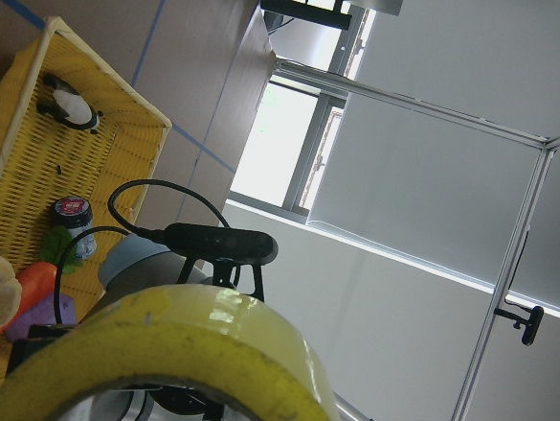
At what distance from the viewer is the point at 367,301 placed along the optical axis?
2448mm

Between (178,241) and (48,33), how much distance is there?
0.236 metres

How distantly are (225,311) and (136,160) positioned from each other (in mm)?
606

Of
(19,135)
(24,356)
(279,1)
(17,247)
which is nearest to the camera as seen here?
(24,356)

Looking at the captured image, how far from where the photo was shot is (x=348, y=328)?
2.448 metres

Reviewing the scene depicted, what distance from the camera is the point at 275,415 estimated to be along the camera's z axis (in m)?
0.098

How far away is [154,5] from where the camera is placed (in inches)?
26.78

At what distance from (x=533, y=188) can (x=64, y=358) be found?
1.503m

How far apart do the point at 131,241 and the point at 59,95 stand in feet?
0.705

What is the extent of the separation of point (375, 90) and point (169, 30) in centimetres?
83.5

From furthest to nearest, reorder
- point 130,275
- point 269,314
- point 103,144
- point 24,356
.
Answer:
point 103,144
point 130,275
point 24,356
point 269,314

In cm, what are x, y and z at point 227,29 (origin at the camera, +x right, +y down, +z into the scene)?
(-11.7, -40.4, 99.9)

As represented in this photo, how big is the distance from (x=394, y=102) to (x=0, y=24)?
3.957 feet

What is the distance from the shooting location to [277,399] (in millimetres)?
97

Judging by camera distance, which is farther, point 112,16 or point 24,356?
point 112,16

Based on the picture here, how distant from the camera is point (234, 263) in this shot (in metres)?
0.348

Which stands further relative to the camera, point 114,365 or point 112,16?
point 112,16

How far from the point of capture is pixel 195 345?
0.098m

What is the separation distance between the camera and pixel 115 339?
10.0 cm

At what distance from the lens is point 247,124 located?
1.418m

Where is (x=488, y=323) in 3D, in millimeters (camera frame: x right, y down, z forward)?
(622, 337, 1314)

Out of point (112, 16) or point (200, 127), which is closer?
point (112, 16)

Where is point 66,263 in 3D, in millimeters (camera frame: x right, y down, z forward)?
(-282, 70, 590)
